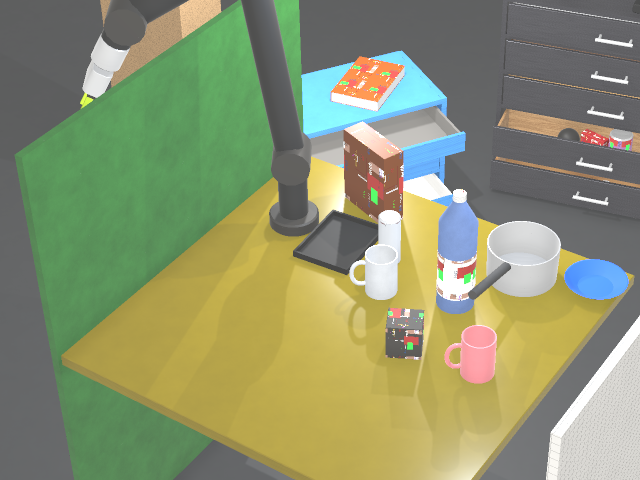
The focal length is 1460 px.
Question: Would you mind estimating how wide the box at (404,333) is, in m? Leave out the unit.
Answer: 0.08

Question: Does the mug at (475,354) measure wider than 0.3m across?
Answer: No.

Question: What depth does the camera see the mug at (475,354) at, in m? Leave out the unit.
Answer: 3.12

